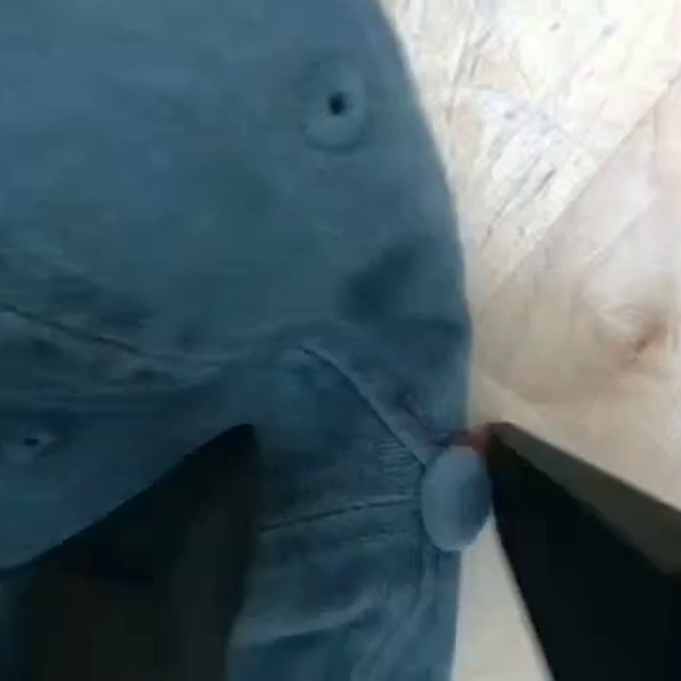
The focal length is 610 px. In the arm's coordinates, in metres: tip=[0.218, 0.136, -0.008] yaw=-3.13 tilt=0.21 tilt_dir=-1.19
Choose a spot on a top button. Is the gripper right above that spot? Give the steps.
Top button: at (458, 502)
Where the gripper would land: (365, 448)
Gap right in the picture ≈ 0.017 m
Gap up in the picture ≈ -0.009 m
Picture right, in the arm's axes = (cos(yaw), sin(yaw)) = (cos(-3.13), sin(-3.13)) = (-1.000, -0.012)
Picture up, in the arm's axes = (-sin(yaw), cos(yaw)) = (0.012, -1.000)
Move = gap right · picture right + gap up · picture up = 0.017 · (-1.000, -0.012) + (-0.009) · (0.012, -1.000) = (-0.017, 0.009) m
Goal = tip + move = (0.218, 0.136) + (-0.017, 0.009) = (0.201, 0.145) m
Distance to move = √((-0.017)² + 0.009²) = 0.019 m
Lined up (within 0.02 m)? 0.019 < 0.02, so yes
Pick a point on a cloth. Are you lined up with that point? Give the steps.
Cloth: at (80, 246)
Where the gripper would land: (365, 448)
Gap right in the picture ≈ -0.049 m
Gap up in the picture ≈ 0.037 m
Picture right, in the arm's axes = (cos(yaw), sin(yaw)) = (cos(-3.13), sin(-3.13)) = (-1.000, -0.012)
Picture up, in the arm's axes = (-sin(yaw), cos(yaw)) = (0.012, -1.000)
Move = gap right · picture right + gap up · picture up = -0.049 · (-1.000, -0.012) + 0.037 · (0.012, -1.000) = (0.049, -0.036) m
Goal = tip + move = (0.218, 0.136) + (0.049, -0.036) = (0.267, 0.100) m
Distance to move = √(0.049² + (-0.036)²) = 0.061 m
Lined up (within 0.02 m)? 0.061 ≥ 0.02, so no
